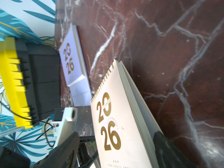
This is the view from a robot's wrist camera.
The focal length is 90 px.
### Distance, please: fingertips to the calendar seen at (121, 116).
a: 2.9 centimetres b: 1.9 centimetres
a

